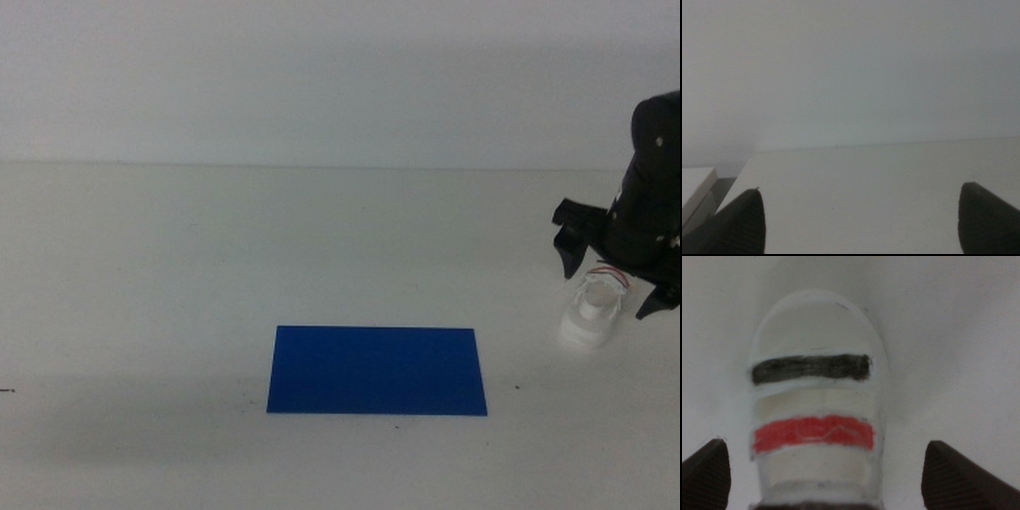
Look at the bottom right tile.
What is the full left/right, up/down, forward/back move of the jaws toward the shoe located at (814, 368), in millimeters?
4 left, 35 up and 10 forward

